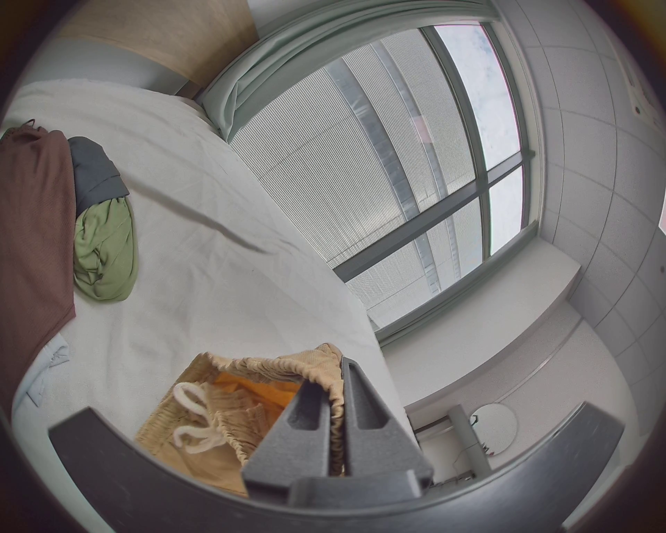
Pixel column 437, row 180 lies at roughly 130 centimetres from the camera.
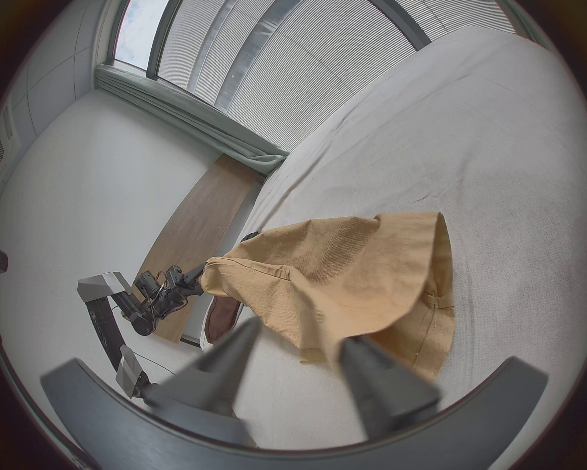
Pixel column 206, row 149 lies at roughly 124 centimetres from the camera.
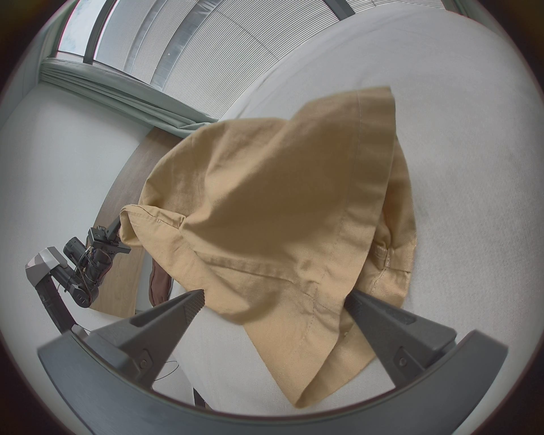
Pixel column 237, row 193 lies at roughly 10 centimetres from the camera.
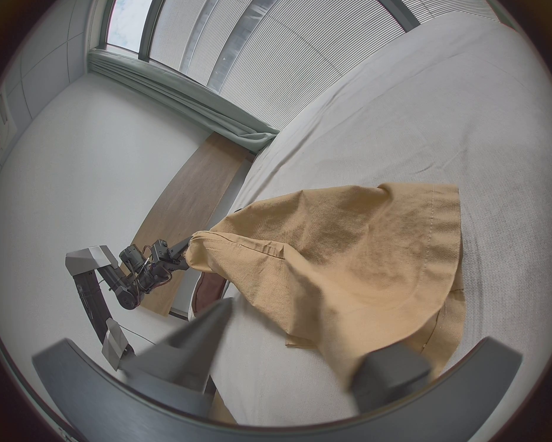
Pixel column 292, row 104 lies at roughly 100 centimetres from the camera.
